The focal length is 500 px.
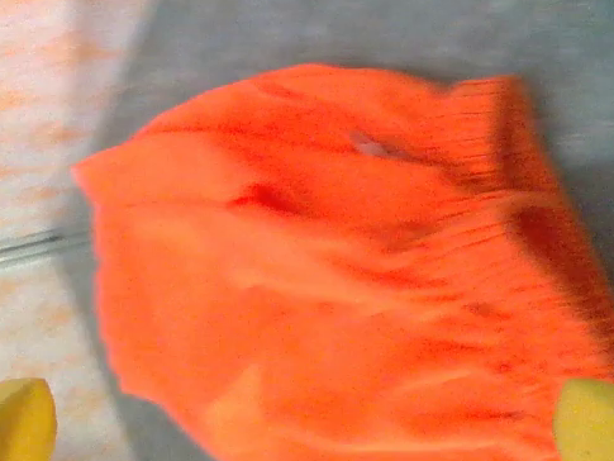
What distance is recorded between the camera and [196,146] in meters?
0.323

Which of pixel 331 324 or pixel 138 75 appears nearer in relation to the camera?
pixel 331 324

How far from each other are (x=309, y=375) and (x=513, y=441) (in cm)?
12.9

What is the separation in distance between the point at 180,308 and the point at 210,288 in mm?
49

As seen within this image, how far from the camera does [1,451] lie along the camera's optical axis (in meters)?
0.080

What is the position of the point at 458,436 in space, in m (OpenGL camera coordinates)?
(0.063, -0.086, -0.208)

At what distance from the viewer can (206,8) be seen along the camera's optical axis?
35.5cm

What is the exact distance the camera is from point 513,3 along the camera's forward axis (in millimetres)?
203

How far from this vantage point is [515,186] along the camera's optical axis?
0.195 m

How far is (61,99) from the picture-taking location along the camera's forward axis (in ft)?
1.728

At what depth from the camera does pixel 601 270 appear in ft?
0.664

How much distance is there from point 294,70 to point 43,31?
29.4 centimetres

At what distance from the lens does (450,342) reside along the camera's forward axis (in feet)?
0.662

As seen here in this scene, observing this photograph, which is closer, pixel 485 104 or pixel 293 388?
pixel 485 104

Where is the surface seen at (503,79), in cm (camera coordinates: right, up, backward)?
(7.9, 6.1, -19.8)

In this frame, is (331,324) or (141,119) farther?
(141,119)

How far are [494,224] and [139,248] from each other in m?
0.329

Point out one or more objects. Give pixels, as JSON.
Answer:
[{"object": "shorts", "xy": [337, 298]}]
